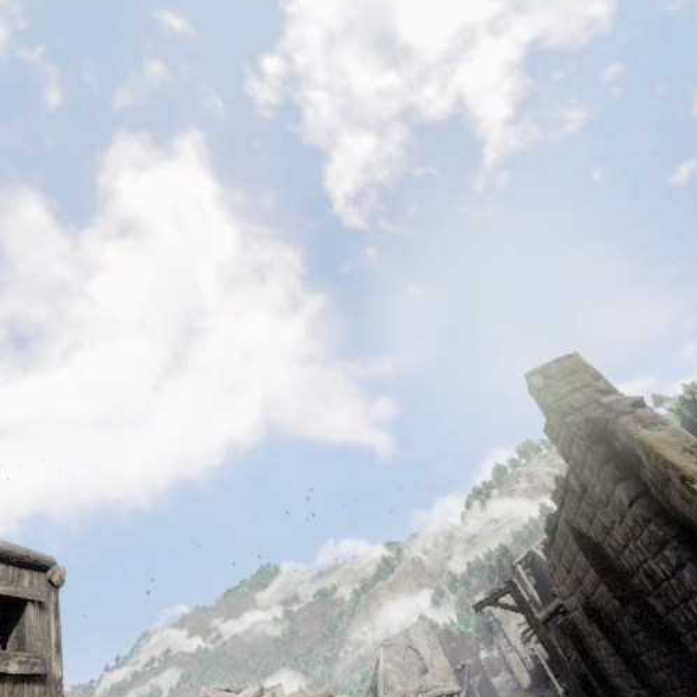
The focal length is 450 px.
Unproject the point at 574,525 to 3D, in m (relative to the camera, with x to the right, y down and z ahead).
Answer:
(6.00, 4.64, 12.00)

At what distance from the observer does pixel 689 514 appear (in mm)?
6961

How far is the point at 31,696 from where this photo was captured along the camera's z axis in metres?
7.98

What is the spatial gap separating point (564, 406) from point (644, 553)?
340 cm

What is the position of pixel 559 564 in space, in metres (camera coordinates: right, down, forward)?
(7.15, 7.25, 15.42)

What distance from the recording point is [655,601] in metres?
9.89

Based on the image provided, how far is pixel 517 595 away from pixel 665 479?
28.2ft

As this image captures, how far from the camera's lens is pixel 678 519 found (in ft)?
24.1

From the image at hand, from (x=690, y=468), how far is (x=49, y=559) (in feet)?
39.4

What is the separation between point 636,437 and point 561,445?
7.57 ft

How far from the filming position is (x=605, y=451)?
837cm

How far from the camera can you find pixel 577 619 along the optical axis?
16.9 meters

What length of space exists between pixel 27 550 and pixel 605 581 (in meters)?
13.8

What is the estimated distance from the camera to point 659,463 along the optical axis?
703 centimetres

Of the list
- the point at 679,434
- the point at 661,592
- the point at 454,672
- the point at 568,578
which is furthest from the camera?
the point at 454,672

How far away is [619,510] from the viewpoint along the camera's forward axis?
28.1 feet

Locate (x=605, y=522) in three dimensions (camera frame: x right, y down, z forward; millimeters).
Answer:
(5840, 3915, 10262)

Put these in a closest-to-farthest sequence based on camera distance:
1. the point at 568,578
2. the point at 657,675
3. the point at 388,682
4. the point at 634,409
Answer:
the point at 634,409 → the point at 657,675 → the point at 568,578 → the point at 388,682

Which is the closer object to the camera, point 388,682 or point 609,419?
point 609,419

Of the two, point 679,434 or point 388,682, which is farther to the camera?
point 388,682

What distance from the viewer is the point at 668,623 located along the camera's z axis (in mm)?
9869

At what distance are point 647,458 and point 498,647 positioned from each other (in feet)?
242

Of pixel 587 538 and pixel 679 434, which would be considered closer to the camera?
pixel 679 434
